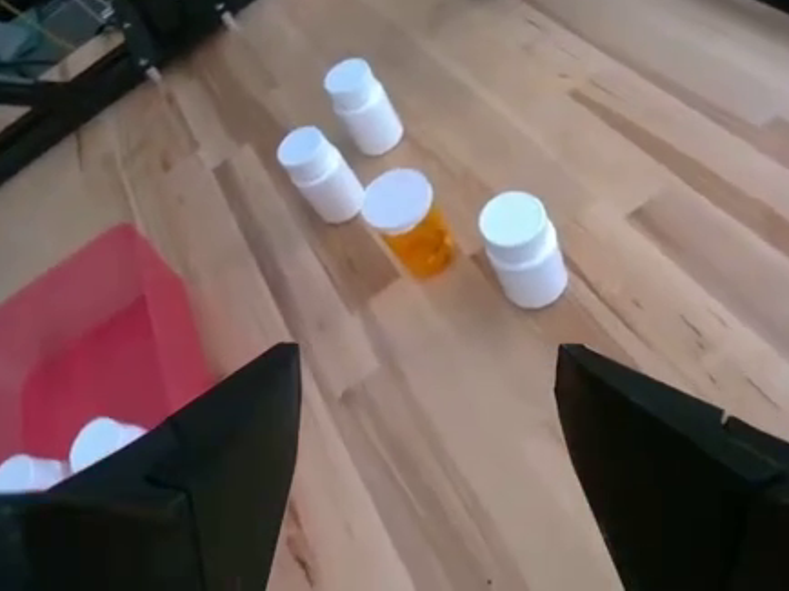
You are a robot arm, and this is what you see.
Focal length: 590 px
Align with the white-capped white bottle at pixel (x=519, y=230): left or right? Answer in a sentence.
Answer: Pretty sure it's right.
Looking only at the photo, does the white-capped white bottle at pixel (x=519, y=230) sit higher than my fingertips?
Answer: Yes.
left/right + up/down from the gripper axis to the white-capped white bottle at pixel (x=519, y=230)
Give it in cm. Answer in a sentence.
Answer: Shift 6.0 cm to the right and 3.6 cm down.
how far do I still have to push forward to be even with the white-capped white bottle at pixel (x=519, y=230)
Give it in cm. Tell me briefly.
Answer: 19.9 cm.
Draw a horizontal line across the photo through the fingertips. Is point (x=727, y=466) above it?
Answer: No.
